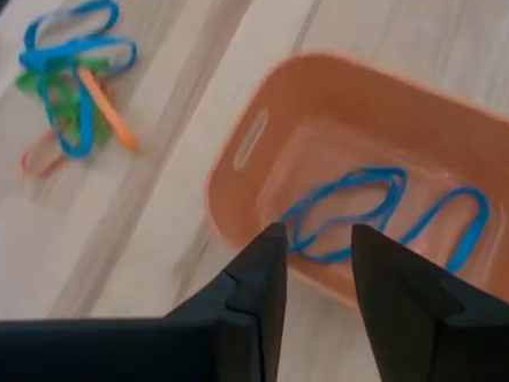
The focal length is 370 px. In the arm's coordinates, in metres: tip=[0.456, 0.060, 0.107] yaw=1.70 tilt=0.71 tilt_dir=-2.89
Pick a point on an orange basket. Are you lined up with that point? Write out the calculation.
Orange basket: pixel (336, 116)
Where the gripper would land if it went straight down: (321, 272)
Gap right in the image ≈ 0.011 m
Gap up in the image ≈ 0.088 m
Image right, in the arm's axes = (cos(yaw), sin(yaw)) = (cos(1.70), sin(1.70)) = (-0.129, 0.992)
Image up, in the arm's axes = (-sin(yaw), cos(yaw)) = (-0.992, -0.129)
Move = gap right * image right + gap up * image up = 0.011 * (-0.129, 0.992) + 0.088 * (-0.992, -0.129) = (-0.089, 0.000) m
Target = tip + move = (0.456, 0.060) + (-0.089, 0.000) = (0.367, 0.060) m
Length of the move = sqrt((-0.089)^2 + 0.000^2) = 0.089 m
Lined up (within 0.02 m)? 0.089 >= 0.02, so no
